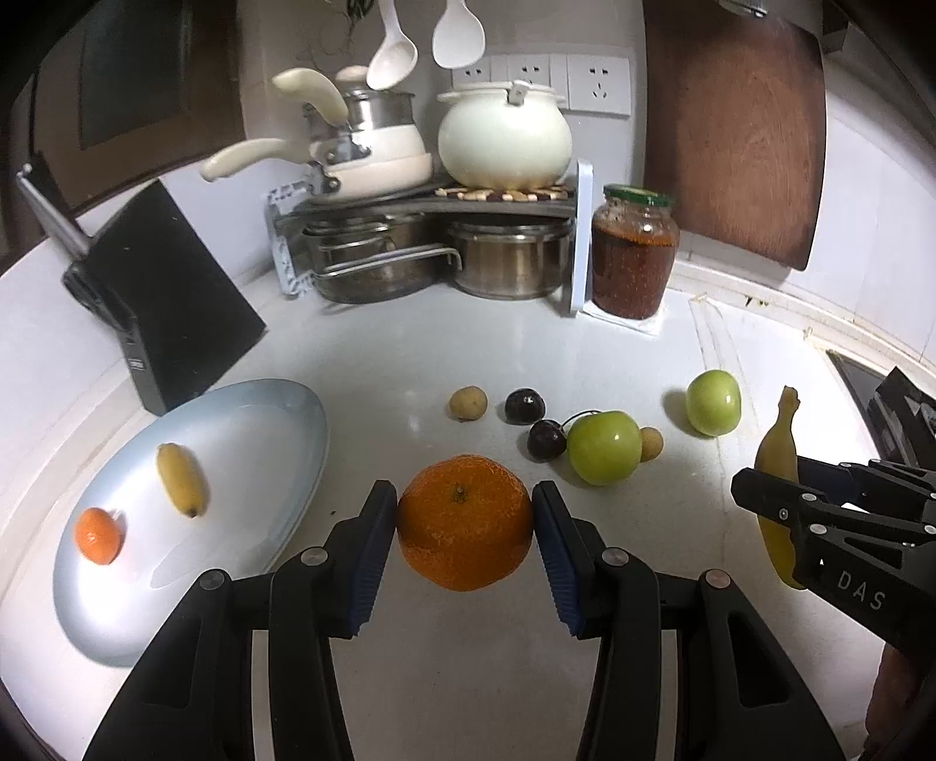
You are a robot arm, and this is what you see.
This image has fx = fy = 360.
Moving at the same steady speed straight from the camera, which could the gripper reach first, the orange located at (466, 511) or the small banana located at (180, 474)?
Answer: the orange
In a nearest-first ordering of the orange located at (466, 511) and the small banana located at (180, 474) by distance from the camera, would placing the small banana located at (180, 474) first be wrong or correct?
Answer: wrong
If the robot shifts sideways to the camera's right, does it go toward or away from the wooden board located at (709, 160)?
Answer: toward
